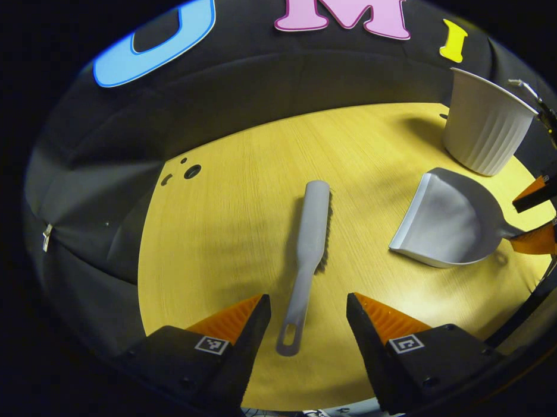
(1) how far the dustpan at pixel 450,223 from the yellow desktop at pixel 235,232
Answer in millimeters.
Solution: Estimated: 369 mm.
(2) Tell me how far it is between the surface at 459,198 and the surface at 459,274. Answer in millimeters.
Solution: roughly 160 mm
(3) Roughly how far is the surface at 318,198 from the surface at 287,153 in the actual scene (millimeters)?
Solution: approx 200 mm
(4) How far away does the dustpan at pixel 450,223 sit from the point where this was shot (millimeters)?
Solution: 219 mm, roughly.
